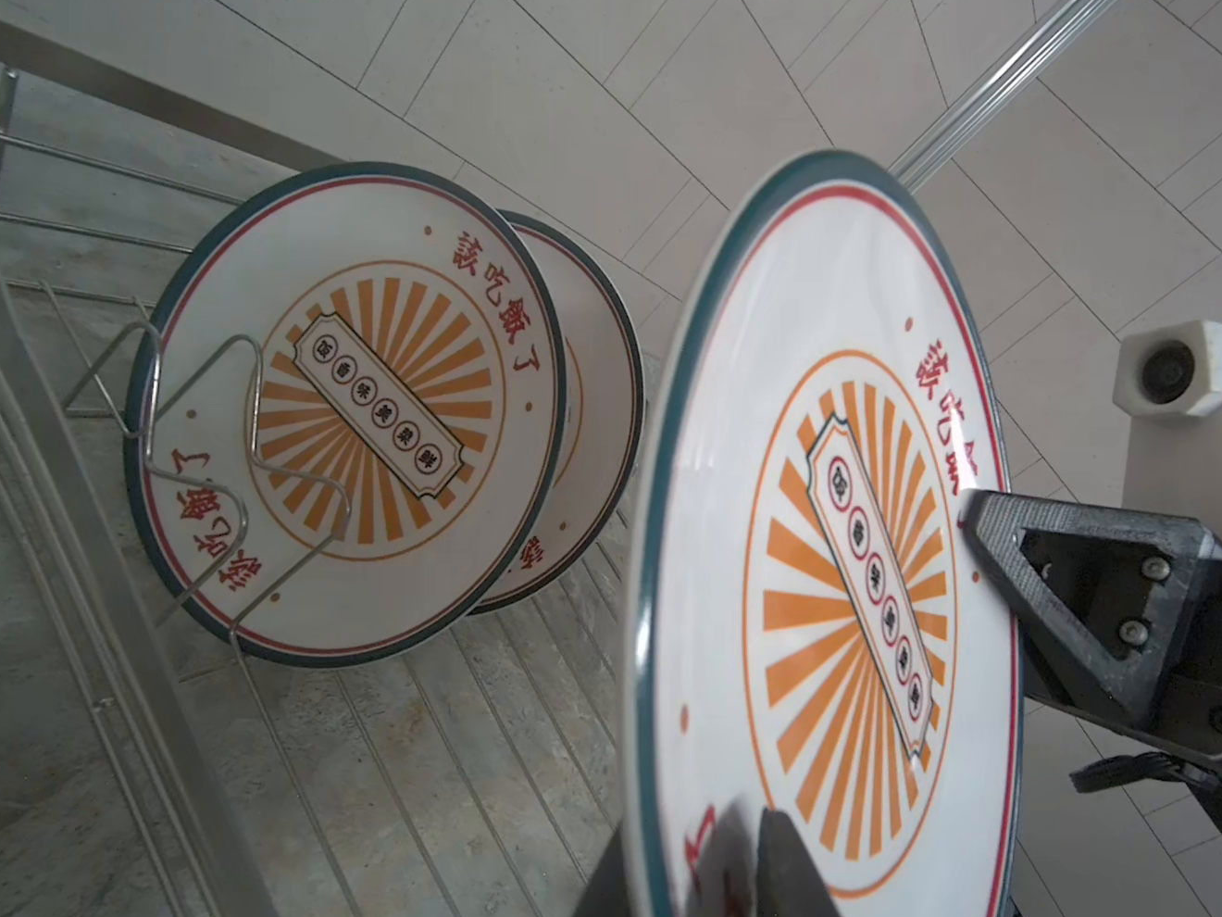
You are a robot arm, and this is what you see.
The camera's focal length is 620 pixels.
More than 3 inches wide: is that true of the white plate located at (379,280)?
Answer: Yes
Quick one: depth of the white plate located at (379,280)? No need to be exact. Say it as you would aloud.
Answer: Ten inches
